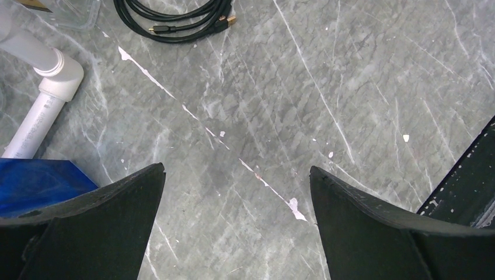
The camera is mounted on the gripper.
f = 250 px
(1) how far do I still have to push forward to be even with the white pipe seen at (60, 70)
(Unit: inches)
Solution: 5.9 in
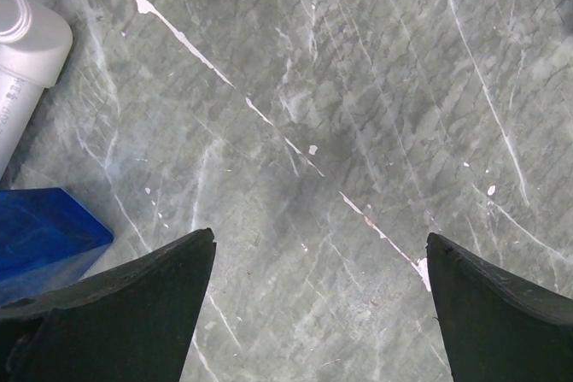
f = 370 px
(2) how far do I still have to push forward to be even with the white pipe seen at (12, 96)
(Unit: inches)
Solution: 4.8 in
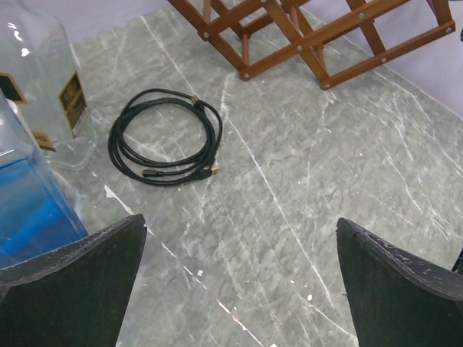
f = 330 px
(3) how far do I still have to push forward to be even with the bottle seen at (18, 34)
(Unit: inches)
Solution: 8.1 in
